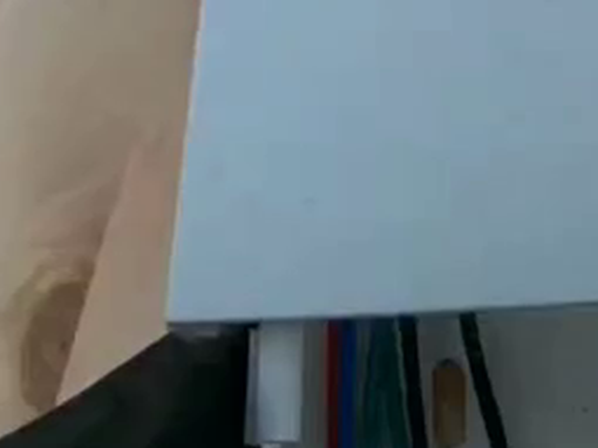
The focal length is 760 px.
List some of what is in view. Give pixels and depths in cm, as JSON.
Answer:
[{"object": "pale lid", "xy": [423, 50], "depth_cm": 8.9}]

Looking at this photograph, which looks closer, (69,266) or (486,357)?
(486,357)

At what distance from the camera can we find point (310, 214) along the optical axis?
85mm

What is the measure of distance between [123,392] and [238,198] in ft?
0.080

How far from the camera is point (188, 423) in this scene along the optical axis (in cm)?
7.2

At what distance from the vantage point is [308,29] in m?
0.093

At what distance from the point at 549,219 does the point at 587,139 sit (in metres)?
0.011

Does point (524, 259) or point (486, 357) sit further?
point (486, 357)

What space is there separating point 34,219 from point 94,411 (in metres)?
0.086

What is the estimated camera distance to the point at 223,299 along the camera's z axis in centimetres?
8.3

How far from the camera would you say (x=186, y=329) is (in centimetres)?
8.5

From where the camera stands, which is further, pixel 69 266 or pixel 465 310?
pixel 69 266

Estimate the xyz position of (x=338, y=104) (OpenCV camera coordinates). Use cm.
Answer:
(0.5, -1.4, 8.8)

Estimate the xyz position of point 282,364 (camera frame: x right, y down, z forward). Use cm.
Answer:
(-0.2, 1.5, 8.4)

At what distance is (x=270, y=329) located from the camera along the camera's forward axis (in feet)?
0.279

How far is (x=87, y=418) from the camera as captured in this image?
0.071 metres

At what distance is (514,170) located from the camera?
0.082m
